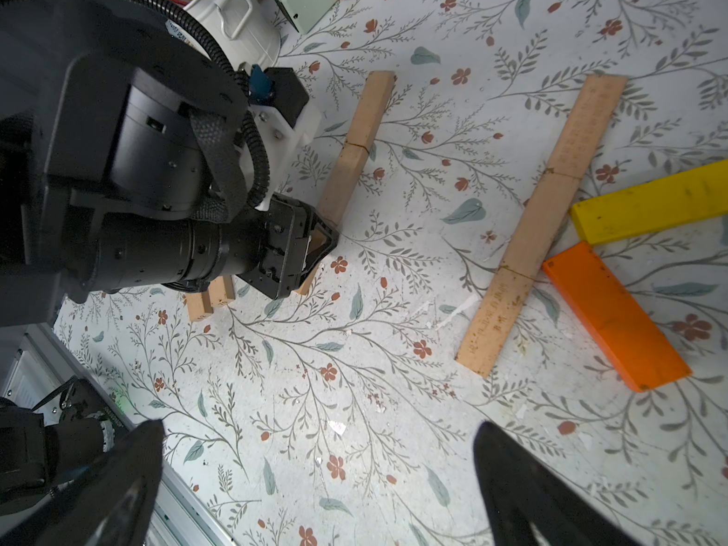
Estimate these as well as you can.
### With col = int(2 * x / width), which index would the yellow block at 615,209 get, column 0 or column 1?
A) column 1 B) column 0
A) column 1

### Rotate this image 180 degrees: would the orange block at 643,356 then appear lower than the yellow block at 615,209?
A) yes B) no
B) no

